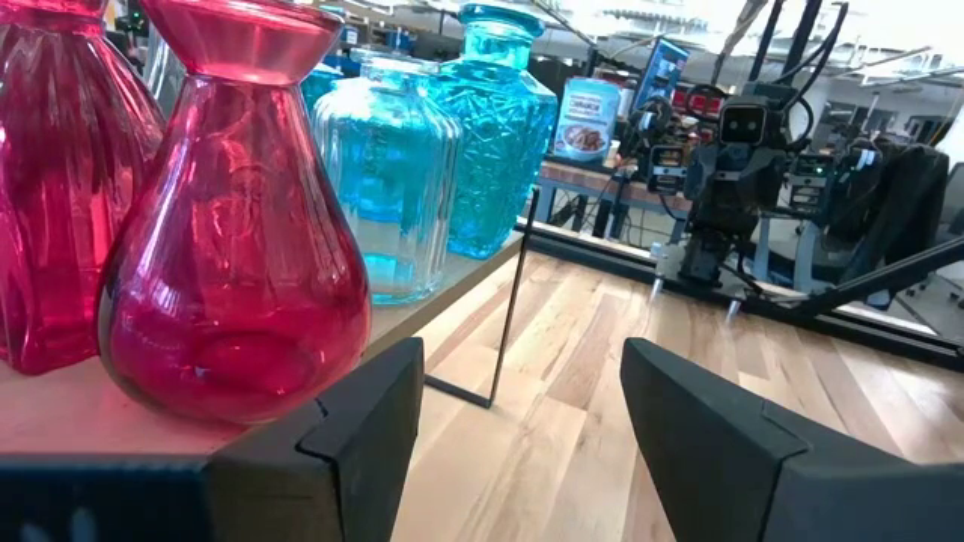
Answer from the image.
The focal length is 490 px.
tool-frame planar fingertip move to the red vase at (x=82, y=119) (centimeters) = left: 12 / up: 5
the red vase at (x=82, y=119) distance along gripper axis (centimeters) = 4
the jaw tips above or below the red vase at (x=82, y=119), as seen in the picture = below
